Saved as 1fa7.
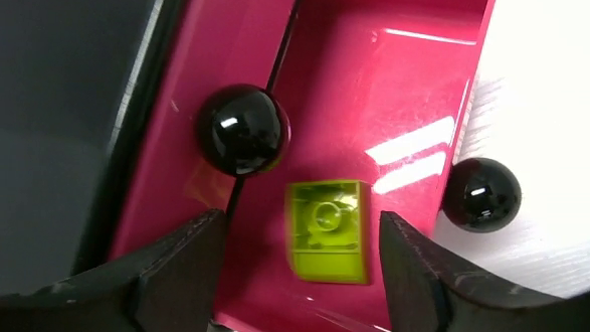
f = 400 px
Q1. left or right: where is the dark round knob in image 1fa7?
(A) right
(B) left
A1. (A) right

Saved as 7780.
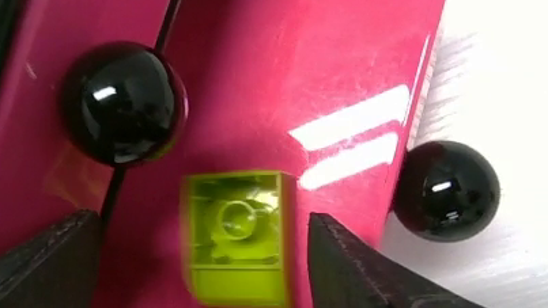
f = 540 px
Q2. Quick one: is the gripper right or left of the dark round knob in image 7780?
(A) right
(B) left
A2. (B) left

